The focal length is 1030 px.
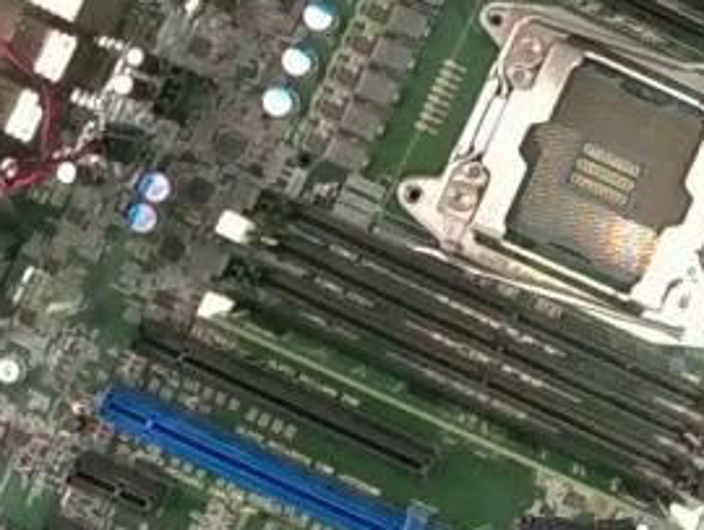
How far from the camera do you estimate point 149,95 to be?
12.09 inches

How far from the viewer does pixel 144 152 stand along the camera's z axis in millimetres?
309

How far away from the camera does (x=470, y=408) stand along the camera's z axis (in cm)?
29.4

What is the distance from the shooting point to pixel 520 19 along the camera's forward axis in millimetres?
288

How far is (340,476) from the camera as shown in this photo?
0.307m

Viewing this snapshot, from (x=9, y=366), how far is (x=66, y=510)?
4.4 cm

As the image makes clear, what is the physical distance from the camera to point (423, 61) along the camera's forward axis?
0.296 metres

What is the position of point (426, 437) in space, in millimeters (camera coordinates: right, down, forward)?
(22, 49, 302)

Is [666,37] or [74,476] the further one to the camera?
[74,476]

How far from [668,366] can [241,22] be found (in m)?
0.159

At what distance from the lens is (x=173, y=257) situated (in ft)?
1.014

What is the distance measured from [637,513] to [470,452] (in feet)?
0.167

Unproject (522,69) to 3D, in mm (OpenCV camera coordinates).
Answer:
(49, -56, 288)

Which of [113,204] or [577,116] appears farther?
[113,204]

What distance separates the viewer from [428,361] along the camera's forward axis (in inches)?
11.71

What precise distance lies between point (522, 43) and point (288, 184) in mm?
79

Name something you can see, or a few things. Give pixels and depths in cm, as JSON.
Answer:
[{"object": "processor socket", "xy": [598, 171], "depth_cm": 28.8}]
